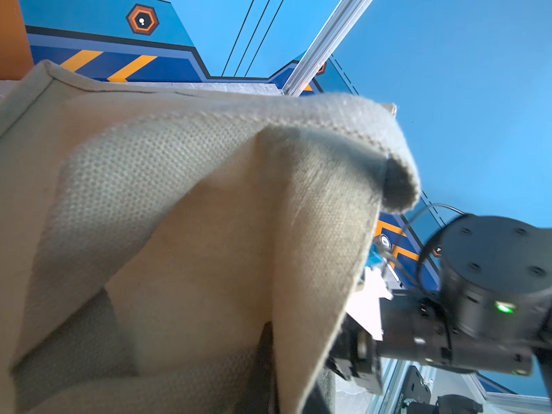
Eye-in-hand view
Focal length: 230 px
what depth is the spot at pixel [484, 25] at
[centimetres] Reply in plain English.
About 42.8 centimeters from the camera.
The spot at pixel [461, 337] is less than 40 centimeters from camera, true?
yep
More than 4 centimeters between the camera and the spot at pixel [355, 248]?
yep
does the camera sit more than 20 centimeters from the spot at pixel [201, 52]
yep
What's the depth of the spot at pixel [92, 29] in this frame in centimetres? Reply in plain English.
Close to 33.1 centimeters.
Find the real distance, not the image one, between the spot at pixel [201, 52] and the spot at pixel [205, 126]. [centimetres] Reply in plain English.
About 50.0 centimeters.
Where along the depth axis is the spot at pixel [94, 170], counting from the camera in centimetres? Reply in plain English.
Roughly 5.9 centimeters.
the camera and the spot at pixel [205, 126] less than 10 centimeters apart?
yep
